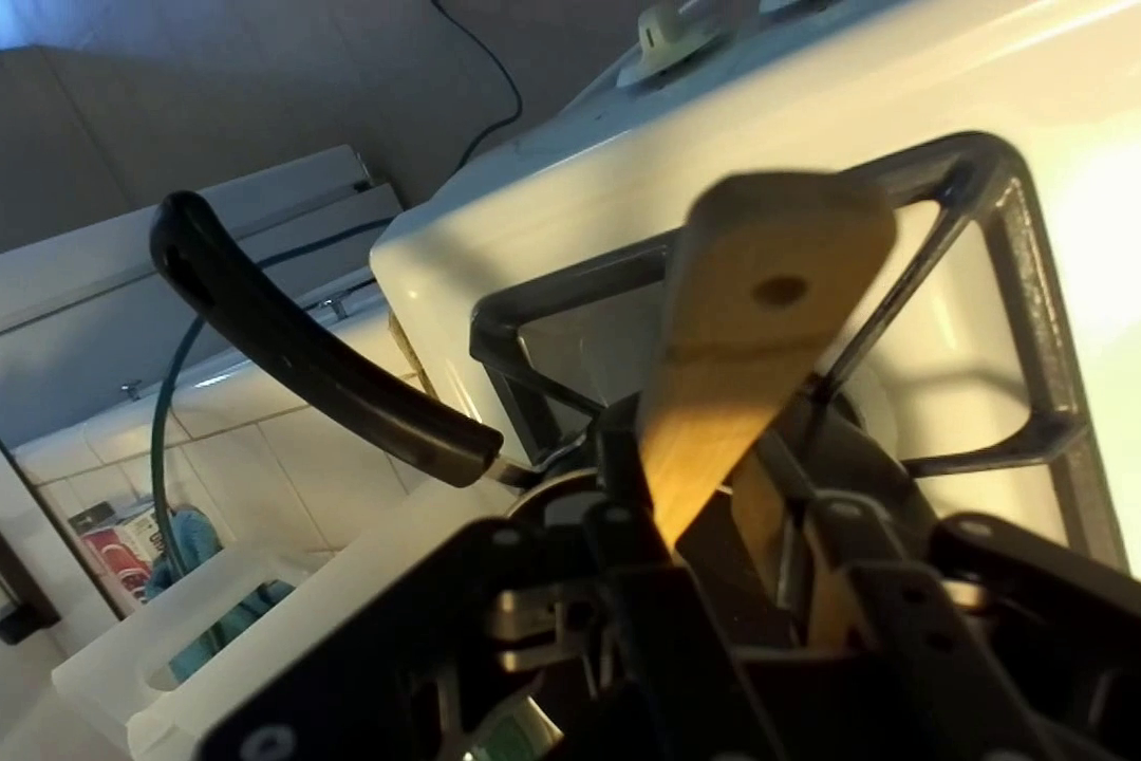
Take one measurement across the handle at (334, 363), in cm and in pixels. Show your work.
True span: about 15.2 cm
Edge pixels: (155, 222), (478, 477)
Apparent span = sqrt((478 - 155)^2 + (477 - 222)^2) = 412 px
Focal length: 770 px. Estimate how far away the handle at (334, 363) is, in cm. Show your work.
Distance = focal length * true span / apparent span = 770 * 15.2 / 412 = 28.4 cm
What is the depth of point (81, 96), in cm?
204.5
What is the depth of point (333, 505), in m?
0.558
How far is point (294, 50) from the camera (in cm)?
162.0
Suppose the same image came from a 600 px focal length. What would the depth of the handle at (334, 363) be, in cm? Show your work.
Distance = focal length * true span / apparent span = 600 * 15.2 / 412 = 22.1 cm
